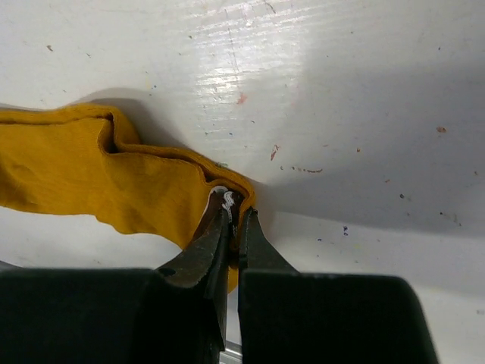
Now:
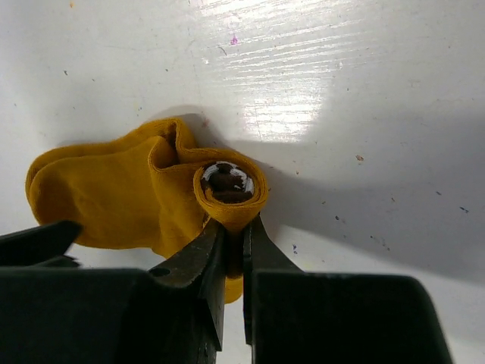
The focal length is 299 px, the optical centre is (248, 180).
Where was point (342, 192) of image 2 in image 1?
[413, 168]
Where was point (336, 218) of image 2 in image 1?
[402, 196]
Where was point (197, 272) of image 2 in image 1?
on the gripper
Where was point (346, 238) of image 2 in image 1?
[410, 216]
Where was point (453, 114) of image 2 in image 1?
out of view
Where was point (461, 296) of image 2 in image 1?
out of view
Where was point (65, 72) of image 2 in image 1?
[49, 47]
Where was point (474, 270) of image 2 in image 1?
out of view
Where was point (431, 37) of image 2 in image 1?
out of view
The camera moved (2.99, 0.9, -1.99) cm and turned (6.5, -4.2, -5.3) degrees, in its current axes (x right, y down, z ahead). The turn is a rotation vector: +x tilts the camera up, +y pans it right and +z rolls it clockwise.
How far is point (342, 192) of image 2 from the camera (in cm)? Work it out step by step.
Match in image 1: (413, 168)
Lens distortion: small
Corrected for the turn = (413, 168) rotated by (-6.5, 4.2, 5.3) degrees = (443, 219)
Shift in x = 443 - 342 = 101 px
Pixels from centre = 443 - 248 = 195 px
Depth = (focal length * move right - pixels from centre * move ahead) / shift = (299 * 2.99 - 195 * (-1.99)) / 101 = (894.01 - (-388.05)) / 101 = 1282.06 / 101 = 12.7 cm
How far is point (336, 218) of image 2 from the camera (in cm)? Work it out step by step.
Match in image 1: (402, 196)
Lens distortion: small
Corrected for the turn = (402, 196) rotated by (-6.5, 4.2, 5.3) degrees = (430, 248)
Shift in x = 430 - 336 = 94 px
Pixels from centre = 430 - 248 = 182 px
Depth = (focal length * move right - pixels from centre * move ahead) / shift = (299 * 2.99 - 182 * (-1.99)) / 94 = (894.01 - (-362.18)) / 94 = 1256.19 / 94 = 13.4 cm
